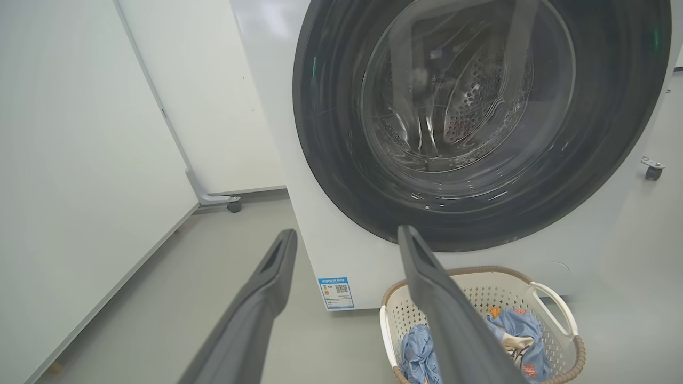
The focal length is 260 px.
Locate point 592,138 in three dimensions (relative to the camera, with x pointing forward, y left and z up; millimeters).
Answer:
(355, -347, 64)

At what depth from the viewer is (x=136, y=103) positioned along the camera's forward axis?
2.940 feet

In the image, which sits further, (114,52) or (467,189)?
(114,52)

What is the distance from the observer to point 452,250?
18.26 inches

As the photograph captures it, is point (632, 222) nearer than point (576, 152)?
No

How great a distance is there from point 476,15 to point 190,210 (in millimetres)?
1174

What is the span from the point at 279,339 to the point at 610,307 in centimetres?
71.2

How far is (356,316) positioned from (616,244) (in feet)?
2.29

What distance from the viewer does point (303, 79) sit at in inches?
13.79

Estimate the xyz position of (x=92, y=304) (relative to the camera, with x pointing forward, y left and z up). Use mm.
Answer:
(665, 653, -313)

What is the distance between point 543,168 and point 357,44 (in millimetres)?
328

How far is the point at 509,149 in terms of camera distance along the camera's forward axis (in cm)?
43.5

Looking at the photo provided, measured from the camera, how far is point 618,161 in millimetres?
352

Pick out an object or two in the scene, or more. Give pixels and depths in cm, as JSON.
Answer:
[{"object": "door", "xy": [331, 176], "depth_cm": 41.6}]

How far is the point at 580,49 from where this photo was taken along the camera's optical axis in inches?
12.76

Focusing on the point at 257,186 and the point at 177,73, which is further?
the point at 257,186

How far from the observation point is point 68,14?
26.68 inches

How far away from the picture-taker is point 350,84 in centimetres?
37.4
